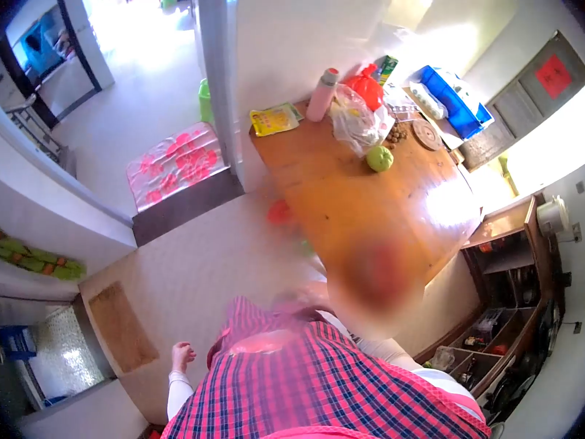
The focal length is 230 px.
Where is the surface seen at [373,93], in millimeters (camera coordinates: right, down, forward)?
(333, -520, 787)

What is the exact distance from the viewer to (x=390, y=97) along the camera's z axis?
90.0 cm

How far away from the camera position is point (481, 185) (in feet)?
5.642

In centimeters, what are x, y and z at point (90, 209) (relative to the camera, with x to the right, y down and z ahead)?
(-147.6, -6.9, 114.6)

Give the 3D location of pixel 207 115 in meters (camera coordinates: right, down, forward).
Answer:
(-0.640, -0.776, 1.475)

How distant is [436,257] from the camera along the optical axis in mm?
732

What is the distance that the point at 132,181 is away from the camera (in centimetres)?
132.9

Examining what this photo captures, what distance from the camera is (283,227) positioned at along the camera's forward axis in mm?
1299

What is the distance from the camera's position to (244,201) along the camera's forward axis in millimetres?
1418

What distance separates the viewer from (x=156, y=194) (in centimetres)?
133.8

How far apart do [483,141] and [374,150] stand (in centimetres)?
173.0

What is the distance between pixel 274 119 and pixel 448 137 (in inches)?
36.34

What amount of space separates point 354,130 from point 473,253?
5.439ft

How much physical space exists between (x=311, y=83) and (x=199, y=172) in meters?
1.020

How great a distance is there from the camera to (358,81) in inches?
30.56

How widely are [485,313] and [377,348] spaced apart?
6.137ft

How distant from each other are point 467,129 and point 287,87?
1.048 meters

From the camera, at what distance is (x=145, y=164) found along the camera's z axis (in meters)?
1.338
